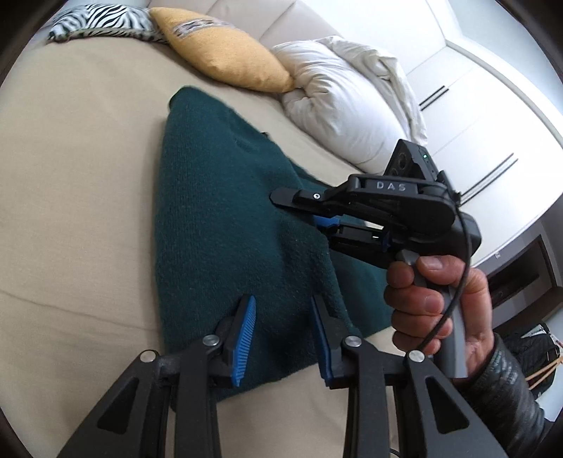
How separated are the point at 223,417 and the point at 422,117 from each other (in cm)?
87.2

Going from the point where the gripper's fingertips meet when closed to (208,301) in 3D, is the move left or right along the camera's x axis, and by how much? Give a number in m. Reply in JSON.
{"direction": "left", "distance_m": 0.038}

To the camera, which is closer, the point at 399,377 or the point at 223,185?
the point at 399,377

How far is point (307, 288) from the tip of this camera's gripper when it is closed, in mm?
18

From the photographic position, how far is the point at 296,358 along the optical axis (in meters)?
0.12

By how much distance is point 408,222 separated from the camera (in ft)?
0.42

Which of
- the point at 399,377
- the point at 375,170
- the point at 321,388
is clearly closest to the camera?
the point at 399,377

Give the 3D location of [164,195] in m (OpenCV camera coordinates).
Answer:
(-0.072, -0.029, 0.116)

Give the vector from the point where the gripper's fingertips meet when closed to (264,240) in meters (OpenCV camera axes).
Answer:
(-0.011, -0.037, 0.008)

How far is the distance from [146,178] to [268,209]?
10.1 cm

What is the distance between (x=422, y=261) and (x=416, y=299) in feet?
0.09

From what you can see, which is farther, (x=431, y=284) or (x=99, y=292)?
(x=431, y=284)

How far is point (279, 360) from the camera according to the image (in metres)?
0.12

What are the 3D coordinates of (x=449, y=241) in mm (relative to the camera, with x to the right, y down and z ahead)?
(124, -1, 124)

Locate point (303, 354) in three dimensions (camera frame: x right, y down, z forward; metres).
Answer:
(0.014, 0.072, 0.126)

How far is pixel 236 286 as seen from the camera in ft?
0.39

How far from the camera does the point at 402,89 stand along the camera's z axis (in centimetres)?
44.2

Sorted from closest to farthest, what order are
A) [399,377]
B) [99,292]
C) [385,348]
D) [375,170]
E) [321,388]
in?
[399,377] < [99,292] < [321,388] < [385,348] < [375,170]

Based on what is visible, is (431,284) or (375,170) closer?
(431,284)

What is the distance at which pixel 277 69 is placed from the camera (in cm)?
45.4

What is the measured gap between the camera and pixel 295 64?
0.49 metres

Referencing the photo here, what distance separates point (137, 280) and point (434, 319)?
7.78 inches

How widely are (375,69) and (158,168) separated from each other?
61.9cm

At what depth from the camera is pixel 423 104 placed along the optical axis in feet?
4.68

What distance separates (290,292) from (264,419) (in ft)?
0.28

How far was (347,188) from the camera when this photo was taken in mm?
128

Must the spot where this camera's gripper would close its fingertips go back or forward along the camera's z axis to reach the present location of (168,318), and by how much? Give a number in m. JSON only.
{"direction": "back", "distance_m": 0.035}
